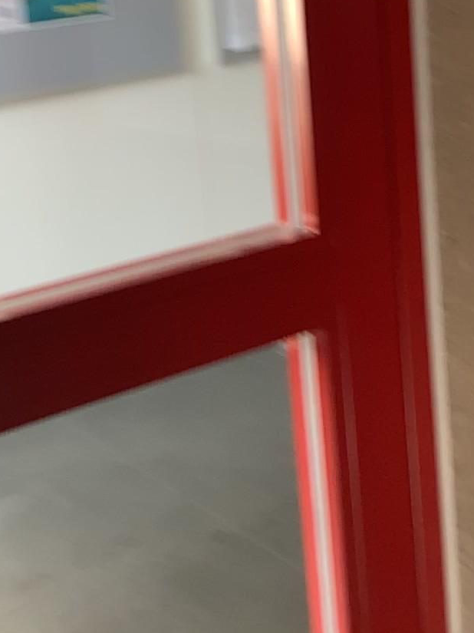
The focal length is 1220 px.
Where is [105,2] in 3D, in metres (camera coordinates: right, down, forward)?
(-0.43, -1.03, 3.92)

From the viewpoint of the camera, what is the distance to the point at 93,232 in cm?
409

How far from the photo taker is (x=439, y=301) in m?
1.19

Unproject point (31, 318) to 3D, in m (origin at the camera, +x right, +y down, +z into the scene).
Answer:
(-0.16, 0.00, 0.95)

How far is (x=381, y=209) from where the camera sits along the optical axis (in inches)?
45.1

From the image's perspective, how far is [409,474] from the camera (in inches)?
49.1

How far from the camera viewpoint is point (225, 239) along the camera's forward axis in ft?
3.42

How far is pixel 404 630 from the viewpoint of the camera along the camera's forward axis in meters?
1.28

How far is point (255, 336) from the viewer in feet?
3.57

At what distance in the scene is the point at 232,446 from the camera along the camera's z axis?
337cm

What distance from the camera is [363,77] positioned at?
1098mm
